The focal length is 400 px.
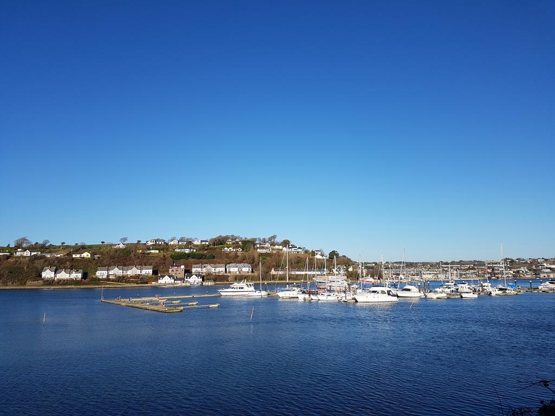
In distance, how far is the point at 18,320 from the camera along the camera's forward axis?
54.5 meters

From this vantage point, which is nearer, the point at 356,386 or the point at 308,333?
the point at 356,386

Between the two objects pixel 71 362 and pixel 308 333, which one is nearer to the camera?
pixel 71 362

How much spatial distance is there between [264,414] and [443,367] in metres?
14.5

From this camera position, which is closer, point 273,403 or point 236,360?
point 273,403

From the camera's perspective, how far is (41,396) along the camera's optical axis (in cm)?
2258

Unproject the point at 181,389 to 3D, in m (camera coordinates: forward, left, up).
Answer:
(23.44, 5.61, -10.63)

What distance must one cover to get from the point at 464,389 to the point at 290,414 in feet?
35.1

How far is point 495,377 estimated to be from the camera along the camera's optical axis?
25125 millimetres

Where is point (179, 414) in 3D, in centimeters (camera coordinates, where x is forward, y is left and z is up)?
(1975, 483, -1019)

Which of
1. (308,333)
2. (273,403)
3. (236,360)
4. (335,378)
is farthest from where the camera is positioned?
(308,333)

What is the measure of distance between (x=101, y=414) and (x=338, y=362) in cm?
1623

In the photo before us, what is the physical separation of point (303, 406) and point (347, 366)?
824cm

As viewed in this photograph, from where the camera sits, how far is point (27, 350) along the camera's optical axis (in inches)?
1367

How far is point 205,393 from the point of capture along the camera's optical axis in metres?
22.7

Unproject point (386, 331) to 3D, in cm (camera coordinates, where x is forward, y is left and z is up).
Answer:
(4272, -1167, -1318)

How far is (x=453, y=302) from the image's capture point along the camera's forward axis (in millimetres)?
76562

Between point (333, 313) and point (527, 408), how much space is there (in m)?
41.1

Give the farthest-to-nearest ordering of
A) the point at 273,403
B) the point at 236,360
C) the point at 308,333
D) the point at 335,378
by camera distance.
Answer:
the point at 308,333 → the point at 236,360 → the point at 335,378 → the point at 273,403

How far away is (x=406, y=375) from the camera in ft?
84.7

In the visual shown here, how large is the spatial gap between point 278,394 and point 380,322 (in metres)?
30.2

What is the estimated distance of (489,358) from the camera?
29.9 meters

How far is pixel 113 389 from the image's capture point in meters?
23.6
